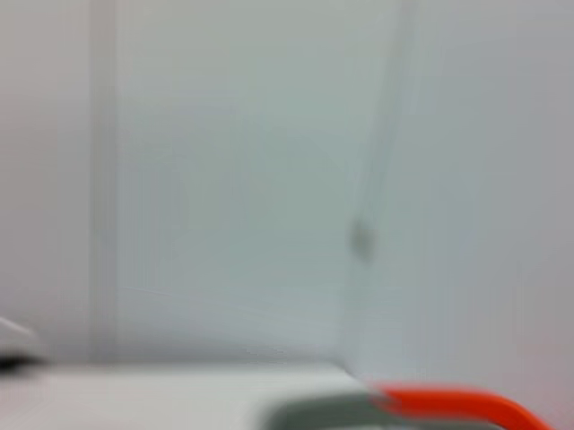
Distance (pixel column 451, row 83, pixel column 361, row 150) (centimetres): 9.5
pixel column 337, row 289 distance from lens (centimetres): 53.1
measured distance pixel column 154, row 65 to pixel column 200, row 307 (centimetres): 22.8
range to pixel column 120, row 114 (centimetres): 46.9
